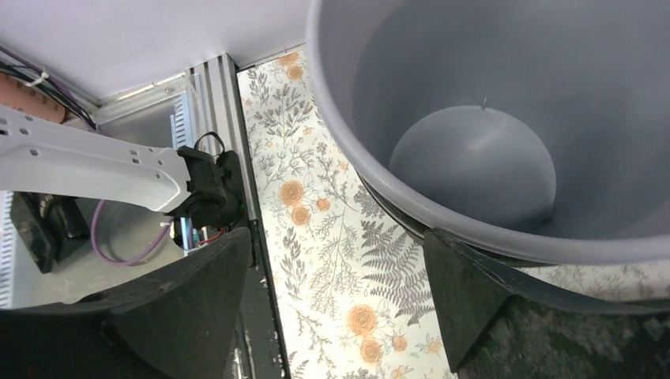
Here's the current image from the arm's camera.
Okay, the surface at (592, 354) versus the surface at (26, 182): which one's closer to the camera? That would be the surface at (592, 354).
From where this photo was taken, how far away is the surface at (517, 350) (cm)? Maybe 7.1 cm.
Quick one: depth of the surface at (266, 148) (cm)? The surface at (266, 148) sits about 57.1 cm away.
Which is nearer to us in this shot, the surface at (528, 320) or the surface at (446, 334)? The surface at (528, 320) sits closer.
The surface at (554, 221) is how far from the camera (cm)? I'd estimate 35.3 cm.
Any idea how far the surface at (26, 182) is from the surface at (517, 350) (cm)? 36.4 cm
